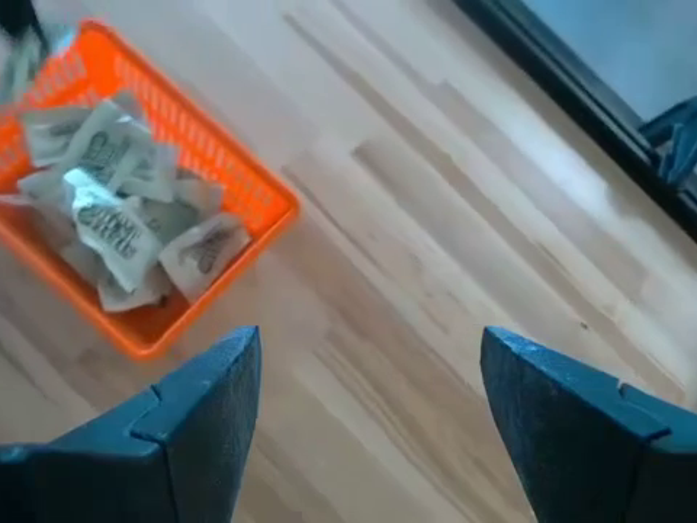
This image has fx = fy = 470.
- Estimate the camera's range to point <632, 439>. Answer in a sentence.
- I'd say 62 mm.
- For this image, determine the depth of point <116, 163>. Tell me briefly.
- Looks like 237 mm.
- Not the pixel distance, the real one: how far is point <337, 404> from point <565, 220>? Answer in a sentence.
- They're about 234 mm apart.
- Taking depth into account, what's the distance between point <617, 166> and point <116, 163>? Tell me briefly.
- approx 392 mm
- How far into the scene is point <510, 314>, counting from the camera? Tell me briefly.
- 336 mm from the camera.
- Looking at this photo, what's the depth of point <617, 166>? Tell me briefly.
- Around 411 mm.
